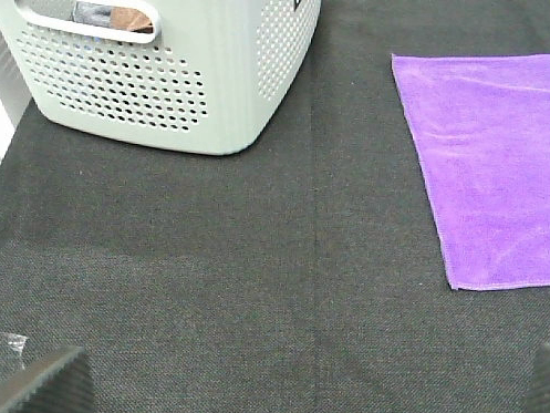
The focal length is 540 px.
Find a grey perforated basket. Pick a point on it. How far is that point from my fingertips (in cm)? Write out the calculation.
Where the fingertips would meet: pixel (311, 385), depth ≈ 12.1 cm
Grey perforated basket: pixel (161, 66), depth ≈ 45.5 cm
Ahead = object depth − fingertip depth = 45.5 − 12.1 = 33.4 cm
Right of the fingertips ≈ -12.5 cm
Down from the fingertips ≈ -17.6 cm
Distance = √(ahead² + right² + down²) = √(33.4² + (-12.5)² + (-17.6)²) = 39.8 cm
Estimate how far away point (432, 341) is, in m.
0.413
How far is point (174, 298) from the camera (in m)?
0.432
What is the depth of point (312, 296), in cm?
43.6
